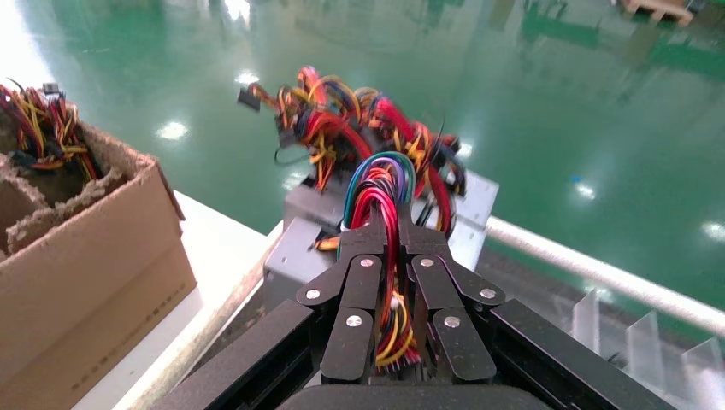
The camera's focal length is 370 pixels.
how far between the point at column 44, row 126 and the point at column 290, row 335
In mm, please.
589 mm.
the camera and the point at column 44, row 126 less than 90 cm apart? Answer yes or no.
Yes.
